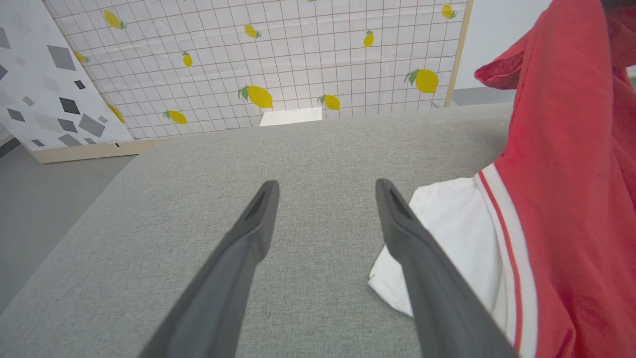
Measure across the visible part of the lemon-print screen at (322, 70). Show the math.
Actual size ~ 127.6 cm
Edge pixels: (85, 70), (455, 70)
Size in the image = 455 - 85 = 370 px
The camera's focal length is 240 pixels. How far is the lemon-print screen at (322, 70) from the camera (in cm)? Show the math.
Distance = focal length * actual size / size in the image = 240 * 127.6 / 370 = 82.8 cm
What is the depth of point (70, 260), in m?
0.24
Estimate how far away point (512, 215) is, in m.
0.20
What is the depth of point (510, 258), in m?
0.18
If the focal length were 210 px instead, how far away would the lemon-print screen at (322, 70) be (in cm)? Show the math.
Distance = focal length * actual size / size in the image = 210 * 127.6 / 370 = 72.4 cm
